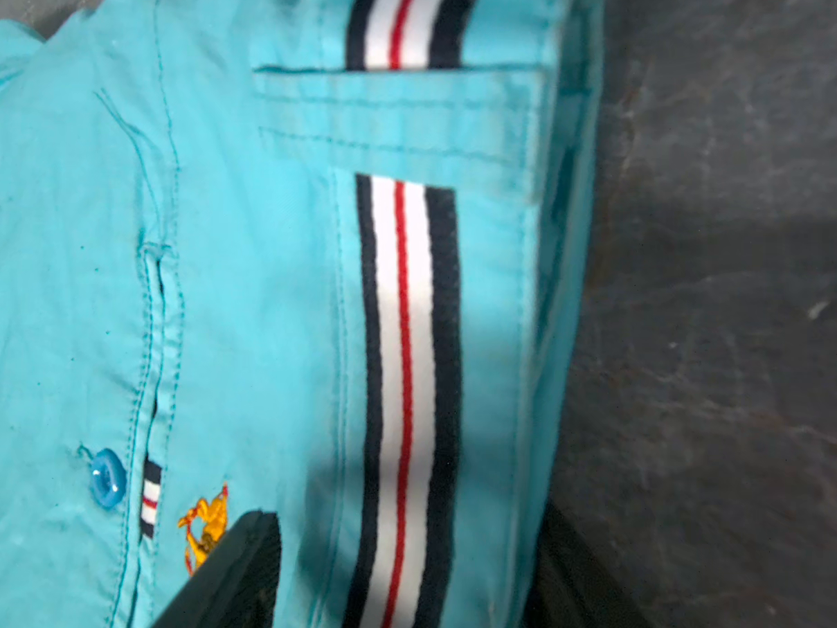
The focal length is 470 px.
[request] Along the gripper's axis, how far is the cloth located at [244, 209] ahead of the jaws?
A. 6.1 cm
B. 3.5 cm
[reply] B. 3.5 cm
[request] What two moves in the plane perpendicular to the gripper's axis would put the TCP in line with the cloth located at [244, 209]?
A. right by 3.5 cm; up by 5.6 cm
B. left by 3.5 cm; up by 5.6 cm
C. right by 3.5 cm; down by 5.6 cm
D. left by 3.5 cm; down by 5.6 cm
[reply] B. left by 3.5 cm; up by 5.6 cm
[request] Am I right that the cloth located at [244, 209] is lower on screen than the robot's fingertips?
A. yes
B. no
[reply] B. no
